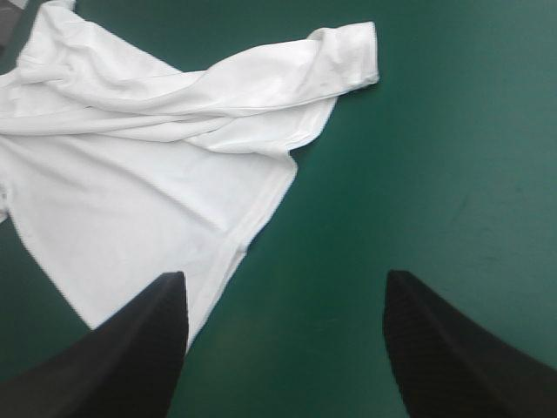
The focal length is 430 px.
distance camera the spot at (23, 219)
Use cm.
About 57.5 cm from the camera.

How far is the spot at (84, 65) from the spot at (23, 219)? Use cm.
roughly 22.7 cm

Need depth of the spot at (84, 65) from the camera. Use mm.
Estimated at 614 mm.

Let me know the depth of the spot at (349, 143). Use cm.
Roughly 39.3 cm from the viewpoint.

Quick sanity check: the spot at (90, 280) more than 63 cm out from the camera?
Nope

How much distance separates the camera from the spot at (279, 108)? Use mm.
430 mm or so.

